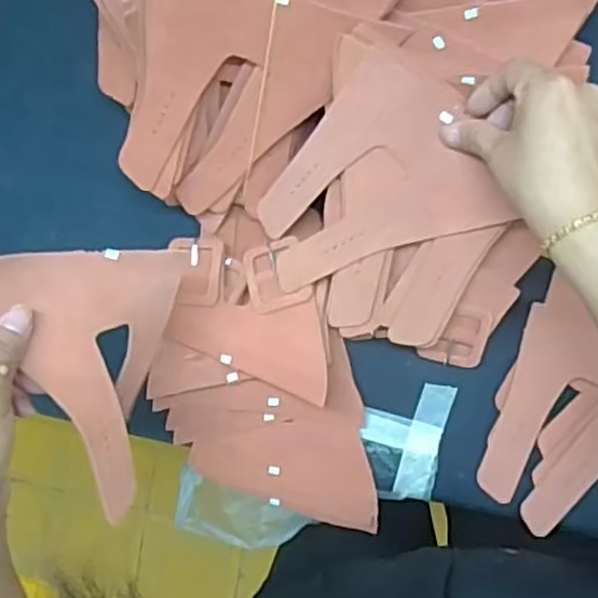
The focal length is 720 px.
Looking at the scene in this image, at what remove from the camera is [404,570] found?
18.86 inches

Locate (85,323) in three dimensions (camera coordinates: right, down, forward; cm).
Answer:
(-12.5, 1.4, 42.1)

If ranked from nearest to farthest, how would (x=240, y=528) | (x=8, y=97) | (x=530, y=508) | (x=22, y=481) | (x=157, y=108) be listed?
(x=157, y=108) < (x=530, y=508) < (x=8, y=97) < (x=240, y=528) < (x=22, y=481)

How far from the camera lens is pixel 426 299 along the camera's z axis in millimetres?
501

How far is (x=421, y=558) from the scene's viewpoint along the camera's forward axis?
1.582 feet

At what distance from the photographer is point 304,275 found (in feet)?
1.695

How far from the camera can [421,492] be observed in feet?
1.829

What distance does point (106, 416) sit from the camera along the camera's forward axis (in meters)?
0.427

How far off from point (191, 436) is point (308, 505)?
4.20 inches

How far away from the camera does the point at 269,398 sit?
557mm

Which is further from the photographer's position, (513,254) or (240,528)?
(240,528)

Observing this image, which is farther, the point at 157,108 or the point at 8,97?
the point at 8,97

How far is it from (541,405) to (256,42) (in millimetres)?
325

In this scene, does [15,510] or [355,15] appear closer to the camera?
[355,15]

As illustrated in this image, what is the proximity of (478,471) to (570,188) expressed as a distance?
0.252 metres

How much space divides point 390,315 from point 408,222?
68 millimetres

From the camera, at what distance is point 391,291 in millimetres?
510

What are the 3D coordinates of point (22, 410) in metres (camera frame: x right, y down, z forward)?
(-0.156, 0.063, 0.403)

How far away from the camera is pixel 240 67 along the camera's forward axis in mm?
469

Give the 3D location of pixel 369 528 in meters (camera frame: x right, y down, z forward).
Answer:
(0.056, 0.182, 0.572)

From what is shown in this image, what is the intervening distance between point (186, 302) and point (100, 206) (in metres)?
0.123

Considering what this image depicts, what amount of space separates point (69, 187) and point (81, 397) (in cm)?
24.2

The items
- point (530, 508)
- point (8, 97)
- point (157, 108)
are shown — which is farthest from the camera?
point (8, 97)
